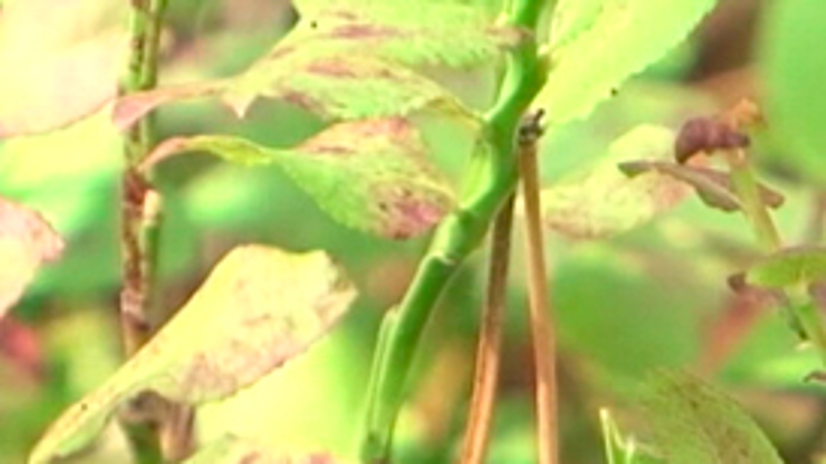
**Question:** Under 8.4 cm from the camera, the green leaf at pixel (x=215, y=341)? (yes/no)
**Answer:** No.

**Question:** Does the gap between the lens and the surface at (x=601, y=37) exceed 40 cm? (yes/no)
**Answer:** No.

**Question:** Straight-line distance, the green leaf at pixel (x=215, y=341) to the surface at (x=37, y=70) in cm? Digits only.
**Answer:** 2

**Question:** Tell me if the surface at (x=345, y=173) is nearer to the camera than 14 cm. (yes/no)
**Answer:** No.

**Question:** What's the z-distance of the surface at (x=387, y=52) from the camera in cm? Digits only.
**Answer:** 17

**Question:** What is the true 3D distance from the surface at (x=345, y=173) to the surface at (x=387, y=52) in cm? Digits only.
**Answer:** 1

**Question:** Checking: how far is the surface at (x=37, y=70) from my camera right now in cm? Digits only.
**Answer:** 17

